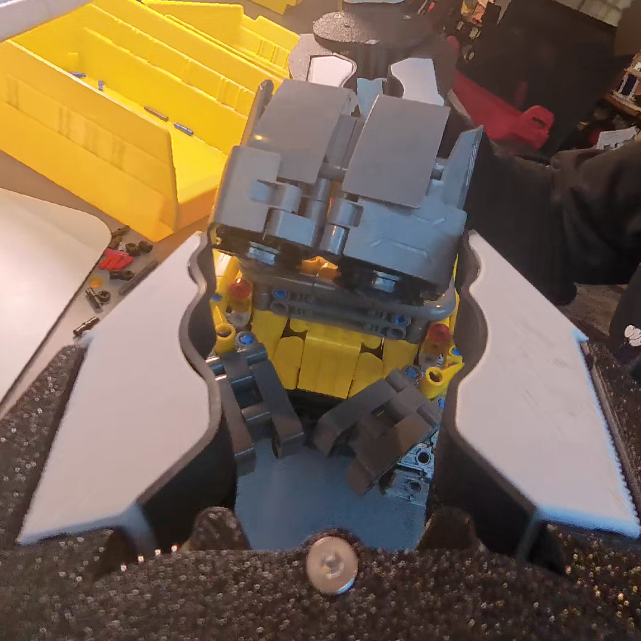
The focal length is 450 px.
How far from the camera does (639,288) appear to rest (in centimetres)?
37.4

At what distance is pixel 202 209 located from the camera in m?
0.36

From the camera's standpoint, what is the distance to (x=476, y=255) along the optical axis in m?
0.12

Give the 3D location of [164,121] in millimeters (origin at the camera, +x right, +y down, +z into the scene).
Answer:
(-178, -233, 508)

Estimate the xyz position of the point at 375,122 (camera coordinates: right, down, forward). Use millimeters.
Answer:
(17, -61, 131)

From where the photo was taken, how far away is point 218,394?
0.08 metres

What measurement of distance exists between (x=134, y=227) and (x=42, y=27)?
0.28 meters

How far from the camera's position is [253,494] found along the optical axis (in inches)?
9.52

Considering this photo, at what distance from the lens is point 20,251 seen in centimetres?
30.8

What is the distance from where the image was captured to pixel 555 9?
4.118ft

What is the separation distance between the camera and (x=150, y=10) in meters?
0.46

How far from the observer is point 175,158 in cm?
46.1

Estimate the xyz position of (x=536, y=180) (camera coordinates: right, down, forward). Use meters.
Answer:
(0.214, -0.142, 0.421)

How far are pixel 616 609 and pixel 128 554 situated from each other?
6.1cm

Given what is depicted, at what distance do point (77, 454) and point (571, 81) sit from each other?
1544 millimetres
